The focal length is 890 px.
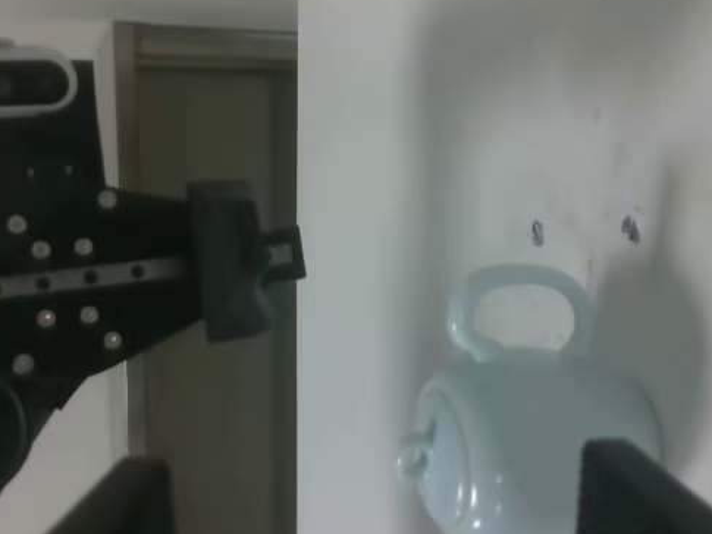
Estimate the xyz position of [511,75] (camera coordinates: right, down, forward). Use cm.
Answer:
(7.5, -9.3, 43.4)

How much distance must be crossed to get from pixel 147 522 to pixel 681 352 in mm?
260

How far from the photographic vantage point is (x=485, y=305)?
46.1 cm

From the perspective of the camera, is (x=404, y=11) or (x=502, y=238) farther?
(x=404, y=11)

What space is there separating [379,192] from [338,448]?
0.214 metres

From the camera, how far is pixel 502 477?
0.290m

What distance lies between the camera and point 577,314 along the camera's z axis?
0.354 meters

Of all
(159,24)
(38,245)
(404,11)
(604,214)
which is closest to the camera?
(38,245)

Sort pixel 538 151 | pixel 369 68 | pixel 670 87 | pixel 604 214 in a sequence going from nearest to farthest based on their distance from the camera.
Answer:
pixel 670 87 → pixel 604 214 → pixel 538 151 → pixel 369 68

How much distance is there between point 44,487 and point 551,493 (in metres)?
0.918

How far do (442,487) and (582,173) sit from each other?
151 mm

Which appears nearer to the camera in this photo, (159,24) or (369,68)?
(369,68)

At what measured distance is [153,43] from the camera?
1054 millimetres

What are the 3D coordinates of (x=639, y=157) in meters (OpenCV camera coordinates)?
(0.108, -0.042, 0.343)

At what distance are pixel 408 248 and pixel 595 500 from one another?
1.473ft

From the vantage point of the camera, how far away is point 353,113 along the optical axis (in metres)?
0.652

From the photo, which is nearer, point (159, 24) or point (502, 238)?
point (502, 238)

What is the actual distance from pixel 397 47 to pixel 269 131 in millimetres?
603

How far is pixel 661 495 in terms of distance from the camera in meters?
0.099

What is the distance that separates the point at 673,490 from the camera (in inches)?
4.00

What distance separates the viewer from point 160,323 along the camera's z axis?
286 millimetres

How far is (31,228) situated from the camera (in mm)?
272

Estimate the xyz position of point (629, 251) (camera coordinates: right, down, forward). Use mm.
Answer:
(106, -6, 350)
